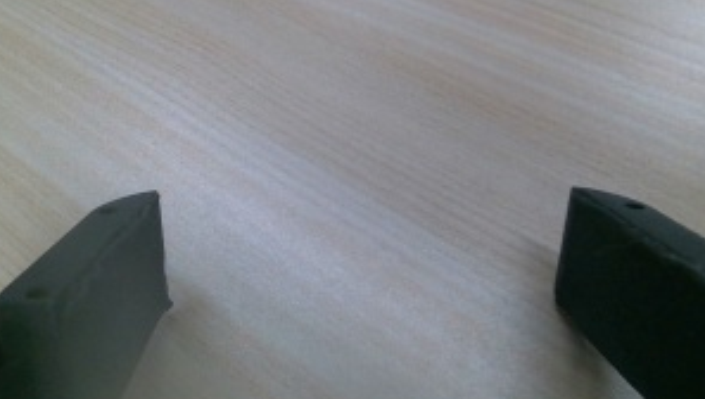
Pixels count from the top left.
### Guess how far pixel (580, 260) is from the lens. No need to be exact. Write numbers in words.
Nine centimetres.

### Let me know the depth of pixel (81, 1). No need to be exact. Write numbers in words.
Fifteen centimetres.

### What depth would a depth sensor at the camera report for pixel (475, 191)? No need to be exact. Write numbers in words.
Twelve centimetres.

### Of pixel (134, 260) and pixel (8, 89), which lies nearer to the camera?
Pixel (134, 260).

